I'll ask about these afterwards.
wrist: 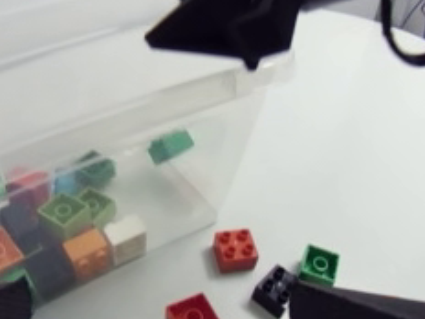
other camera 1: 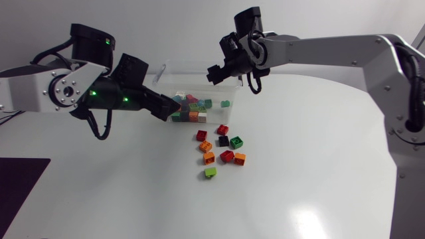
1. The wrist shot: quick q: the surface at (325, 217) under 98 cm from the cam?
yes
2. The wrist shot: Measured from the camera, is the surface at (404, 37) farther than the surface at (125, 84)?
yes
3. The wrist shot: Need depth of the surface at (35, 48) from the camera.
33 cm, roughly.
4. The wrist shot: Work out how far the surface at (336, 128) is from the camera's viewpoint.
Roughly 53 cm.
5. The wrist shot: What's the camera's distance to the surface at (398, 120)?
58 cm from the camera.
